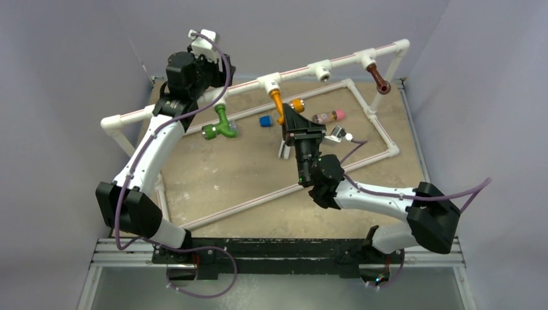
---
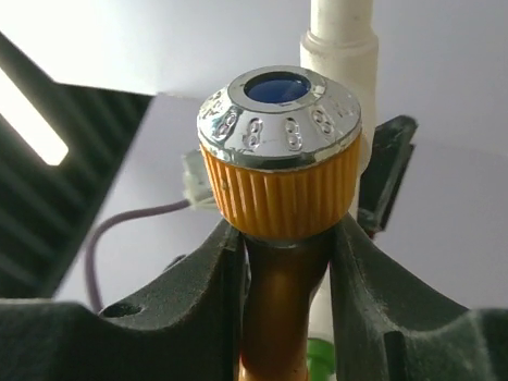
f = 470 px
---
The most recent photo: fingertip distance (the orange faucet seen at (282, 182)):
4.9 cm
